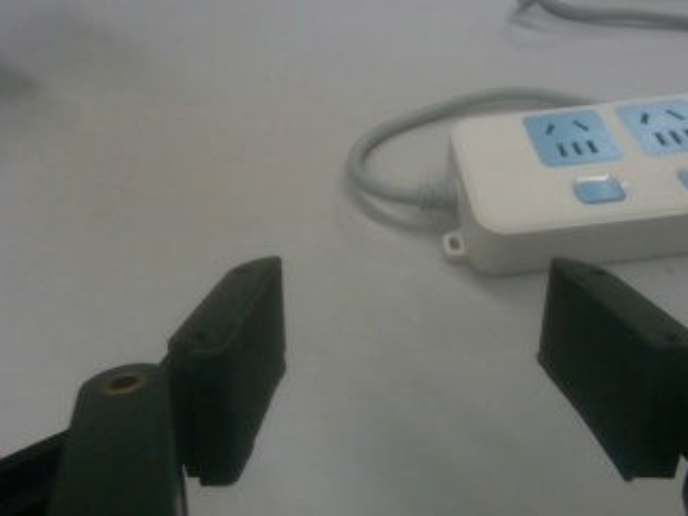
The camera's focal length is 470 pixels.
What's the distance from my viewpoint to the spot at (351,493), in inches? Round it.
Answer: Around 6 inches.
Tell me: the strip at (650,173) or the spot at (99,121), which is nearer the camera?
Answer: The strip at (650,173).
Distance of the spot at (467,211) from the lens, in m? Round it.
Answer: Around 0.18 metres.
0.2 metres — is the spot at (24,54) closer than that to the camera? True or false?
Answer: False.
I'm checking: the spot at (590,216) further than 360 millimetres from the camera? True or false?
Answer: False.
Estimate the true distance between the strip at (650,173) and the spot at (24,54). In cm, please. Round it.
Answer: Around 41 centimetres.
